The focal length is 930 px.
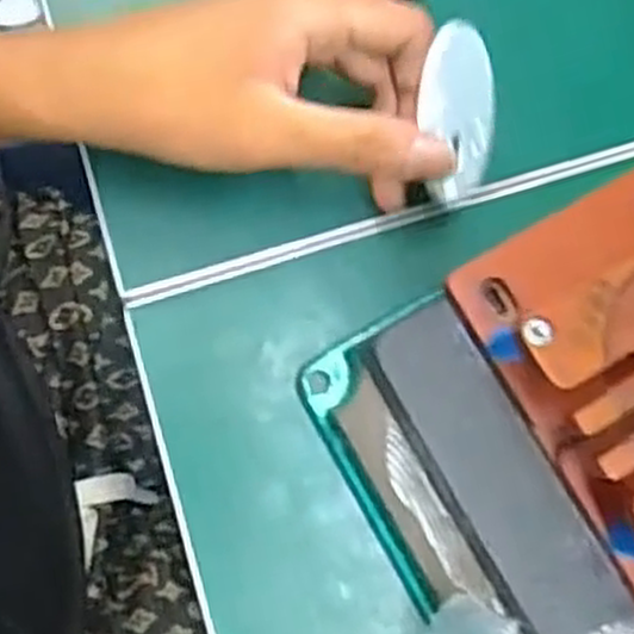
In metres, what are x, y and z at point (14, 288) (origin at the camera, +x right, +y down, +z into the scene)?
(-0.159, -0.015, 0.481)

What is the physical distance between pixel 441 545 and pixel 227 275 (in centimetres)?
11.9

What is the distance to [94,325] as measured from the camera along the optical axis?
1.640ft

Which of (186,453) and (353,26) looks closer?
(353,26)

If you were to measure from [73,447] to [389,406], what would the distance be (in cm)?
22.0

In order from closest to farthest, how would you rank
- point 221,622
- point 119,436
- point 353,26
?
point 353,26
point 221,622
point 119,436

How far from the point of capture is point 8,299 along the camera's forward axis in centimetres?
47.7

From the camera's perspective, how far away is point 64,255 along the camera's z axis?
20.05 inches

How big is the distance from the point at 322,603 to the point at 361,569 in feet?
0.059

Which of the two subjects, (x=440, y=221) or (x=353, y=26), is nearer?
(x=353, y=26)

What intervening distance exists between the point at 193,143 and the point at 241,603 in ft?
0.526

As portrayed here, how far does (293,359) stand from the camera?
354 millimetres

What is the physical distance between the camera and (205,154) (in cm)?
30.5

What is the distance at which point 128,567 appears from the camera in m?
0.527

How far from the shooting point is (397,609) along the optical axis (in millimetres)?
344

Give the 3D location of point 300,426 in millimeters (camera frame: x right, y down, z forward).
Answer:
(-7, 38, 352)

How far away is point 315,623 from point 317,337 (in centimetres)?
9.7

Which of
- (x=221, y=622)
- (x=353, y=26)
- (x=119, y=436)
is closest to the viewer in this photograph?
(x=353, y=26)

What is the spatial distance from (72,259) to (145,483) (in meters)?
0.144

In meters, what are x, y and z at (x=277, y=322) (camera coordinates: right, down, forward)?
(-0.016, 0.001, 0.355)

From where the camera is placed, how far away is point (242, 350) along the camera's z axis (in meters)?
0.353

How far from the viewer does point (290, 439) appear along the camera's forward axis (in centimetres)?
35.0

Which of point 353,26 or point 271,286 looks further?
point 271,286
